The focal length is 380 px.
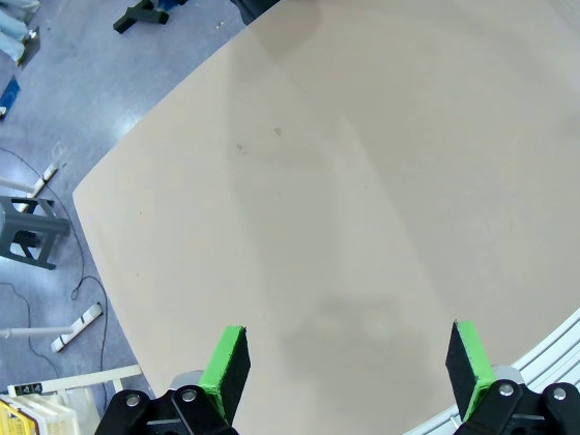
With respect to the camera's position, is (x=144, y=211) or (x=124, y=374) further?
(x=124, y=374)

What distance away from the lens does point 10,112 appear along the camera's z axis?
2308mm

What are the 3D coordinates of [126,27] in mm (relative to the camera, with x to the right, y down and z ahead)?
(-978, -1139, 1899)

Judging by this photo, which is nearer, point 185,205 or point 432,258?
point 432,258

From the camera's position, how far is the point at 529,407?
7.7 centimetres

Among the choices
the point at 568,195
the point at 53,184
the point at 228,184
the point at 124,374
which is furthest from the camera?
the point at 53,184

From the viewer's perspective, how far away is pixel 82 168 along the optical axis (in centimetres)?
186.4

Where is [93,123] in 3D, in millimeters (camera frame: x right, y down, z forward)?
(-1113, -529, 1880)

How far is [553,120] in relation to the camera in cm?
36.3

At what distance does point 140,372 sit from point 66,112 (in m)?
1.614

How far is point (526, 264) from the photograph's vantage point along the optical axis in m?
0.358

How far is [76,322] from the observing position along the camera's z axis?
170.9 centimetres

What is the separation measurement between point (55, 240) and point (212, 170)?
1866mm

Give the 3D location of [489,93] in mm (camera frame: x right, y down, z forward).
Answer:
(244, -149, 395)

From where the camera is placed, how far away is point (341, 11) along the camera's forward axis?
478 millimetres

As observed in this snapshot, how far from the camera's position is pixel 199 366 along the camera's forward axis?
1.565 ft

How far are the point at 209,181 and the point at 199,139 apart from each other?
0.227 ft

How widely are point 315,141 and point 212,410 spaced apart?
1.336 feet

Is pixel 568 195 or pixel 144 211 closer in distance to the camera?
pixel 568 195

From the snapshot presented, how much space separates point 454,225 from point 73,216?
2003mm

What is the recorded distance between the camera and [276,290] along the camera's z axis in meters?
0.456

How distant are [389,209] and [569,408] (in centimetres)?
36.0

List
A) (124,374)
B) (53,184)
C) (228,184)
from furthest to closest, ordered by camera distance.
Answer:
(53,184), (124,374), (228,184)
